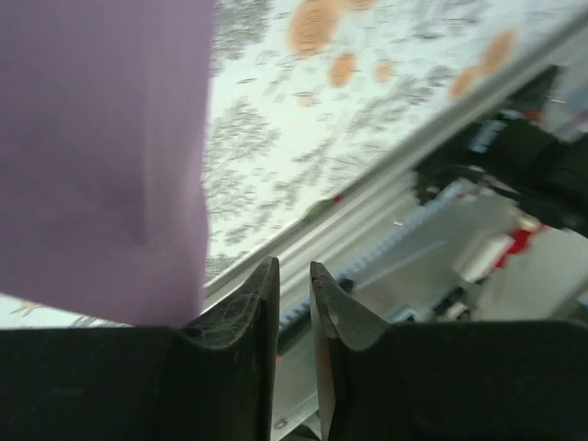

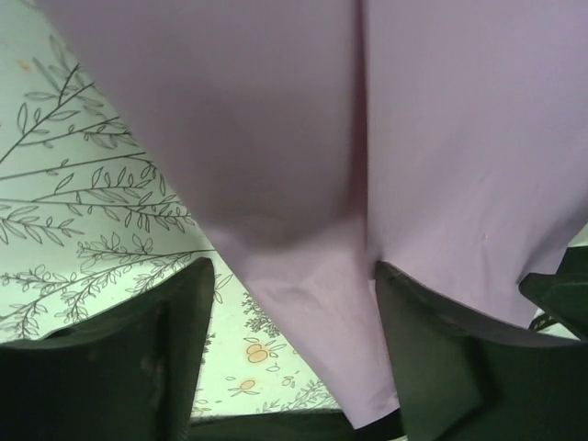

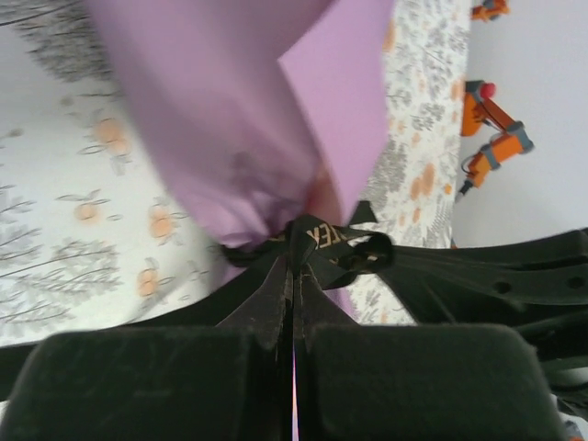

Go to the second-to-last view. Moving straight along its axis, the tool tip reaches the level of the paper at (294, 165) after 0.8 inches.
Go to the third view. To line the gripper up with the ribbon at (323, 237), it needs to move 0.6 inches right.
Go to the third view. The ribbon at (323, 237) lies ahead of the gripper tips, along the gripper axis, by 1.3 inches.
